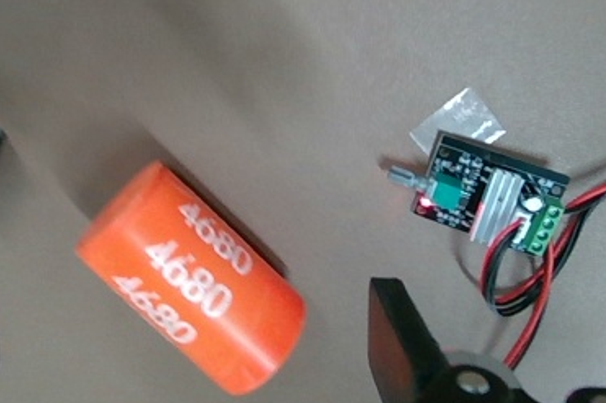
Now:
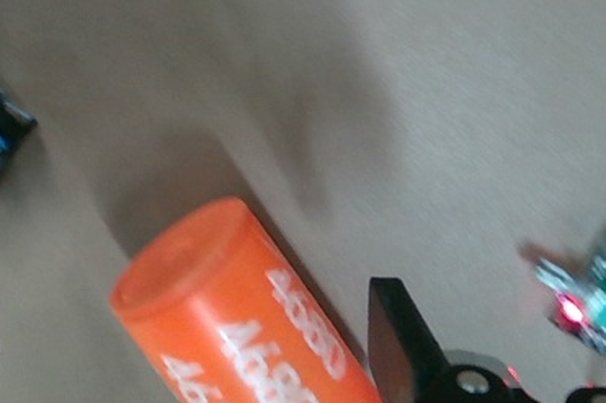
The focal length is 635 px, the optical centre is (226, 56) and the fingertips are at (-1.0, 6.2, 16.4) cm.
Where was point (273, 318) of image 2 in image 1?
[187, 237]
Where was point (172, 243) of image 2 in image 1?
[115, 201]
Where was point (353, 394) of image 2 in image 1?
[259, 283]
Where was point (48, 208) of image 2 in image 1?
[25, 195]
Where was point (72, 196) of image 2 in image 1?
[42, 183]
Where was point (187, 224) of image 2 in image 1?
[126, 187]
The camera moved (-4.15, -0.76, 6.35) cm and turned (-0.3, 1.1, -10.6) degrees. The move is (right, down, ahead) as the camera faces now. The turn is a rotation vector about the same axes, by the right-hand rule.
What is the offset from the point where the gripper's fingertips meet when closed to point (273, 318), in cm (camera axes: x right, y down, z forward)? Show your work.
In image 1: (187, 237)
Lens distortion: small
With the camera's turn undone = (187, 237) rotated by (0.3, -1.1, 10.6) degrees = (143, 222)
Shift in x = 143 - 273 = -130 px
Pixels from centre = 143 - 226 = -83 px
Depth = (focal length * move right - pixels from centre * move ahead) / shift = (635 * (-4.15) - (-83) * 6.35) / (-130) = (-2635.25 - (-527.05)) / (-130) = -2108.2 / (-130) = 16.2 cm
Right of the camera = (x - centre x) * depth / focal length = (273 - 226) * 16.2 / 635 = 1.2 cm
Down from the camera = (y - centre y) * depth / focal length = (318 - 56) * 16.2 / 635 = 6.7 cm
Offset = (right, down, depth) - fingertips = (1.2, 6.7, 16.2) - (-1.0, 6.2, 16.4) = (2.2, 0.5, -0.2) cm
Between the fingers? maybe
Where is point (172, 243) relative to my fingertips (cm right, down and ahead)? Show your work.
In image 1: (115, 201)
Lens distortion: small
With the camera's turn undone = (115, 201) rotated by (0.3, -1.1, 10.6) degrees = (78, 174)
Shift in x = 78 - 172 = -94 px
Pixels from centre = 78 - 226 = -148 px
Depth = (focal length * move right - pixels from centre * move ahead) / shift = (635 * (-4.15) - (-148) * 6.35) / (-94) = (-2635.25 - (-939.8)) / (-94) = -1695.45 / (-94) = 18.0 cm
Right of the camera = (x - centre x) * depth / focal length = (172 - 226) * 18.0 / 635 = -1.5 cm
Down from the camera = (y - centre y) * depth / focal length = (243 - 56) * 18.0 / 635 = 5.3 cm
Offset = (right, down, depth) - fingertips = (-1.5, 5.3, 18.0) - (-1.0, 6.2, 16.4) = (-0.5, -0.9, 1.6) cm
Between the fingers? no
